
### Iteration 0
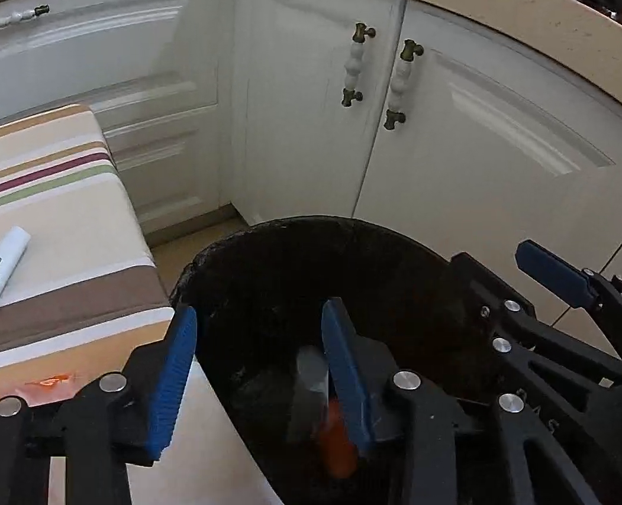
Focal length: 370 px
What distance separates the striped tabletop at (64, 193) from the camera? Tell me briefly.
It's 20.3cm away.
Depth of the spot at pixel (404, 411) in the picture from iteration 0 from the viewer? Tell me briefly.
It's 7.6cm away.

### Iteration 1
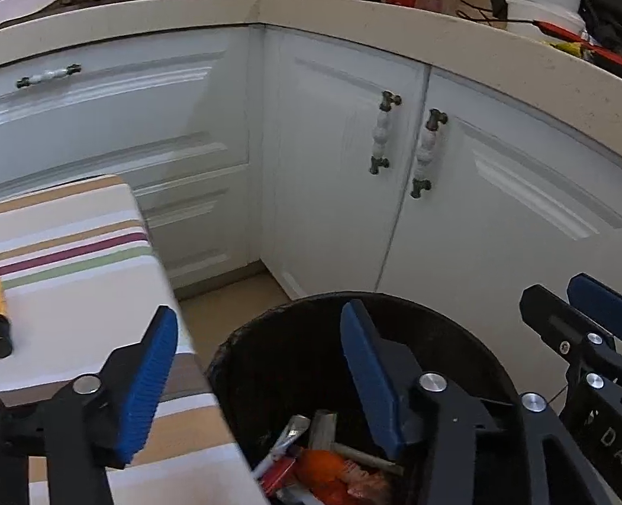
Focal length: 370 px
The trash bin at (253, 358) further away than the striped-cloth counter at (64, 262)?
Yes
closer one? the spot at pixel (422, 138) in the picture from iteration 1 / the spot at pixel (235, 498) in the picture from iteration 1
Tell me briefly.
The closer one is the spot at pixel (235, 498) in the picture from iteration 1.

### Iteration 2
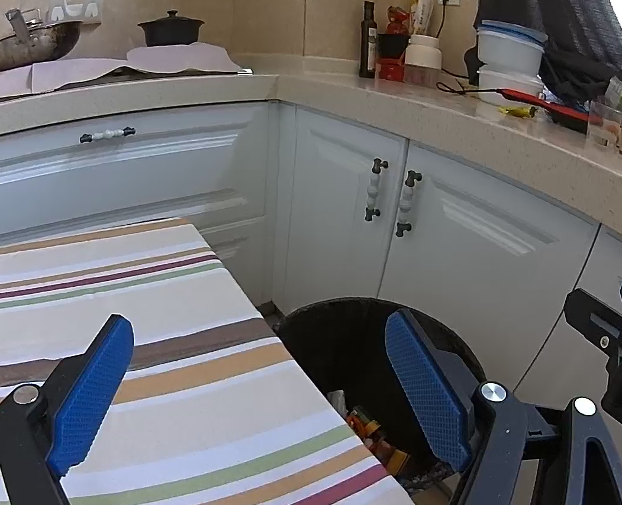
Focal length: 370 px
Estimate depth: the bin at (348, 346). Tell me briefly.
Around 51.3cm.
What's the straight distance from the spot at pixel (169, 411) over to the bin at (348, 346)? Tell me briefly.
roughly 31.7cm
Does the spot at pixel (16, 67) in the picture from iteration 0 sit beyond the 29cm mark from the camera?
Yes
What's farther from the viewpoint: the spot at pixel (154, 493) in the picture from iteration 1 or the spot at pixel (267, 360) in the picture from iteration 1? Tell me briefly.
I think the spot at pixel (267, 360) in the picture from iteration 1.
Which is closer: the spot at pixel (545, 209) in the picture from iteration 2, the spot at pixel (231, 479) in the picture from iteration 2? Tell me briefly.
The spot at pixel (231, 479) in the picture from iteration 2 is nearer the lens.
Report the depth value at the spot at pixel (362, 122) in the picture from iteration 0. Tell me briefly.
About 49.2cm.
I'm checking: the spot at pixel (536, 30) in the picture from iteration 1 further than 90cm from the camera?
No
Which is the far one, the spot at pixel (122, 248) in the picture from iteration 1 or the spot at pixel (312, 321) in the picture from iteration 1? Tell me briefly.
The spot at pixel (312, 321) in the picture from iteration 1.
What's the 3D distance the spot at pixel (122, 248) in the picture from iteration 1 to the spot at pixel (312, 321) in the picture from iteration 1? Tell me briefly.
It comes to 18.2cm.
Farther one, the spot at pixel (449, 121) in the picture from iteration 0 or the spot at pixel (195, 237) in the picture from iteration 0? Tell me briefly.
The spot at pixel (195, 237) in the picture from iteration 0, I'd say.
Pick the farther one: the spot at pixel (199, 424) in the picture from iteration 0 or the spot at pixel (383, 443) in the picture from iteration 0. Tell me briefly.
The spot at pixel (199, 424) in the picture from iteration 0, it's more distant.
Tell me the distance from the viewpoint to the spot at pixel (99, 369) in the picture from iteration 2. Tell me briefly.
About 8.2cm.
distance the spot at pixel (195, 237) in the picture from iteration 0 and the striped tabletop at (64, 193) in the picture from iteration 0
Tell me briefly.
Roughly 80.0cm in a straight line.
